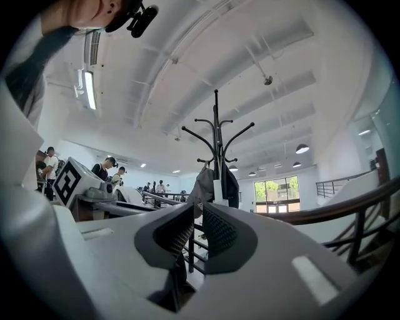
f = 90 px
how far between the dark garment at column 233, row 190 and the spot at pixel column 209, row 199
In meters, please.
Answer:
0.119 m
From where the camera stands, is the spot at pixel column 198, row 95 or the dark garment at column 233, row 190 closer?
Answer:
the dark garment at column 233, row 190
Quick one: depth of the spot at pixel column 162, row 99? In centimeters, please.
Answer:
235.5 cm
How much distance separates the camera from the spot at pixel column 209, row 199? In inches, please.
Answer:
15.6 in
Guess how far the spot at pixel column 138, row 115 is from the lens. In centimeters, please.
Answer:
268.4 cm
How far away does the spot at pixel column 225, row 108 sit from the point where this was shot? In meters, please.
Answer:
2.818 m
